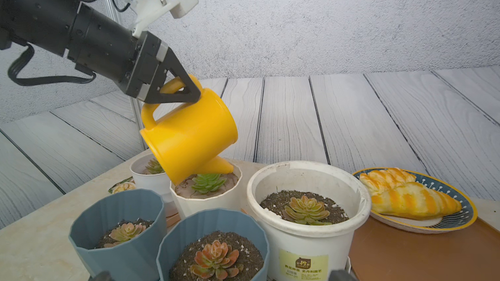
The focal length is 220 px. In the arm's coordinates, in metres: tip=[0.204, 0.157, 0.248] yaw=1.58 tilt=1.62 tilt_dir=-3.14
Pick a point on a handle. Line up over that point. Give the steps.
Handle: at (149, 115)
Spot straight below the gripper: below the picture
Offset right in the picture ≈ -0.099 m
Offset up in the picture ≈ 0.217 m
Picture right, in the arm's axes = (cos(yaw), sin(yaw)) = (cos(1.58), sin(1.58)) = (-0.009, 1.000)
Picture up, in the arm's axes = (-sin(yaw), cos(yaw)) = (-1.000, -0.009)
Move = offset right × picture right + offset up × picture up = -0.099 × (-0.009, 1.000) + 0.217 × (-1.000, -0.009) = (-0.216, -0.101) m
Goal = tip + move = (0.204, 0.157) + (-0.216, -0.101) = (-0.012, 0.056) m
Length of the move = √((-0.216)² + (-0.101)²) = 0.238 m
Lined up before the move (within 0.02 m)? 0.238 ≥ 0.02, so no
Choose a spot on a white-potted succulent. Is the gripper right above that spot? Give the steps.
White-potted succulent: at (208, 182)
Spot straight below the gripper: below the picture
Offset right in the picture ≈ -0.043 m
Offset up in the picture ≈ 0.275 m
Picture right, in the arm's axes = (cos(yaw), sin(yaw)) = (cos(1.58), sin(1.58)) = (-0.009, 1.000)
Picture up, in the arm's axes = (-sin(yaw), cos(yaw)) = (-1.000, -0.009)
Move = offset right × picture right + offset up × picture up = -0.043 × (-0.009, 1.000) + 0.275 × (-1.000, -0.009) = (-0.275, -0.045) m
Goal = tip + move = (0.204, 0.157) + (-0.275, -0.045) = (-0.071, 0.112) m
Length of the move = √((-0.275)² + (-0.045)²) = 0.279 m
Lined up (within 0.02 m)? 0.279 ≥ 0.02, so no
